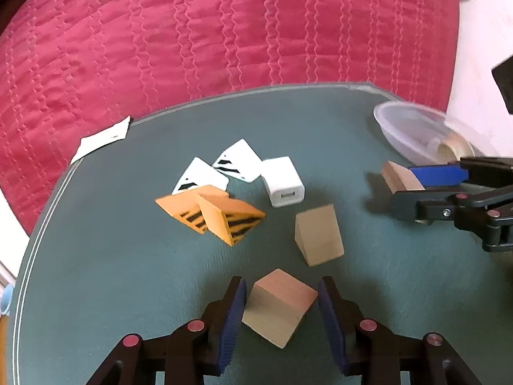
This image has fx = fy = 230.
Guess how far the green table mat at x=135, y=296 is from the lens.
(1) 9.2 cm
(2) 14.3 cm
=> 2
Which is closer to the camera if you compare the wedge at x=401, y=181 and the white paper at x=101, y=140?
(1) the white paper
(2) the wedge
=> 2
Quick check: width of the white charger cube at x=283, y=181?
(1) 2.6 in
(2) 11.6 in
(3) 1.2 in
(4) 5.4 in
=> 3
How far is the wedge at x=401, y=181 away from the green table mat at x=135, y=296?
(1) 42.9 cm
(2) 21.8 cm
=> 2
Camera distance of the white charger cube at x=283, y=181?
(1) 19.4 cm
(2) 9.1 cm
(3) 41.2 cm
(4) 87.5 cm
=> 1
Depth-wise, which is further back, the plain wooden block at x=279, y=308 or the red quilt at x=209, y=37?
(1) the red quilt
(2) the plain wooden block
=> 1
